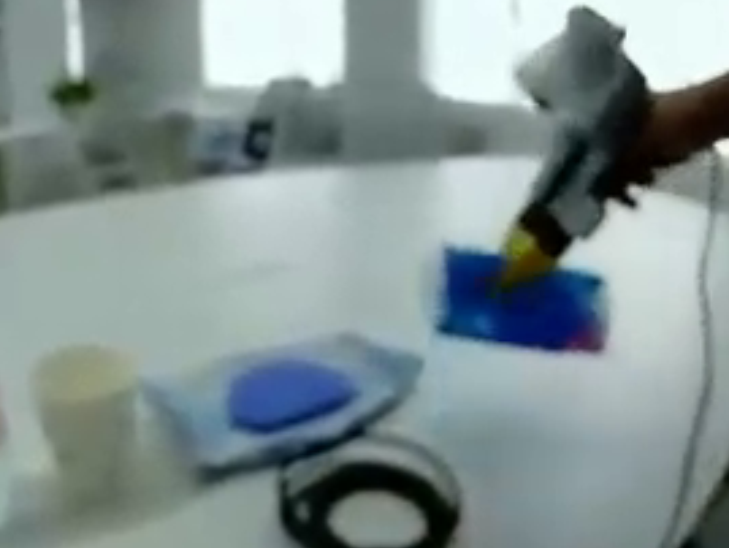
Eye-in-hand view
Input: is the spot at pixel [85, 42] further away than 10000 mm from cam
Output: nope
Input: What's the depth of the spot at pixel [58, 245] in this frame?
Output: ~811 mm
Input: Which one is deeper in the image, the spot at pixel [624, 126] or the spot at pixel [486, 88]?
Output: the spot at pixel [486, 88]
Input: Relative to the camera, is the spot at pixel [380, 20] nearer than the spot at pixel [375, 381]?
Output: nope
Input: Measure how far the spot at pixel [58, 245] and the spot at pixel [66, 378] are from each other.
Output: ~589 mm
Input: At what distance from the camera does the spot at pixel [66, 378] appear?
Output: ~313 mm
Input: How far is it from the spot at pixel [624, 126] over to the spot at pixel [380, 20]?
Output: ~3188 mm
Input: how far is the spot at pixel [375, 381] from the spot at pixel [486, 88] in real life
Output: ~2718 mm
